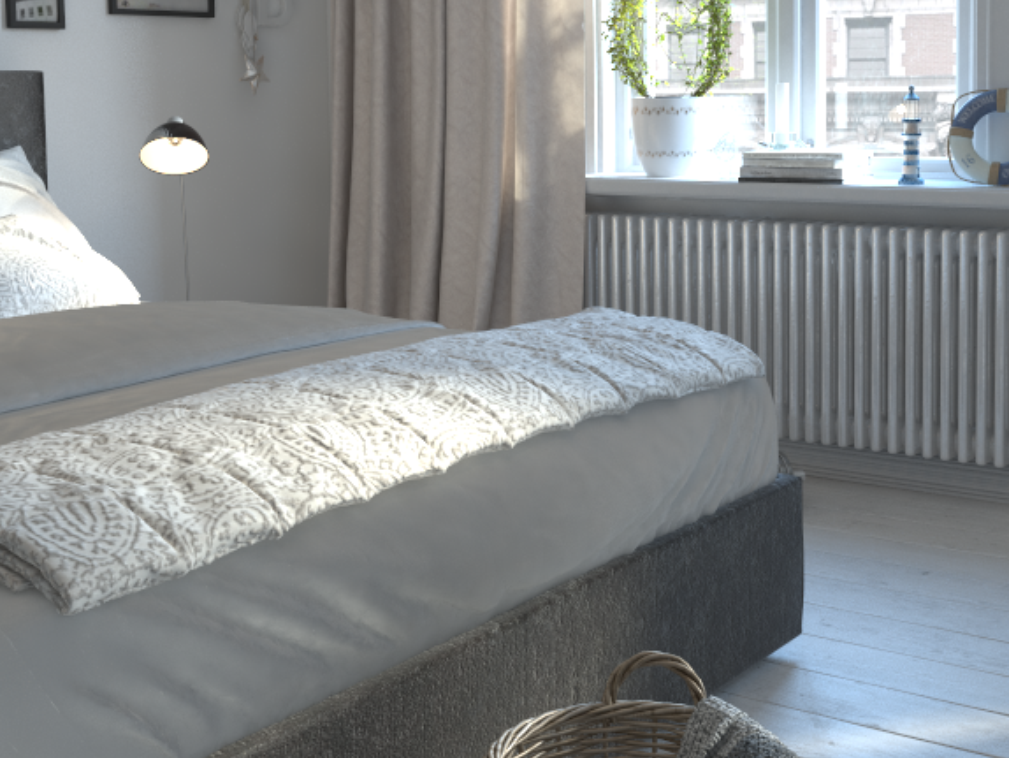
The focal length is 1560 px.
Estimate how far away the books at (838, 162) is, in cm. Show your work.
Edge pixels: (742, 162), (872, 162)
Physical span ~ 32.5 cm
Span in the image = 872 - 742 = 130 px
Distance = focal length * physical span / span in the image = 1560 * 32.5 / 130 = 390.0 cm
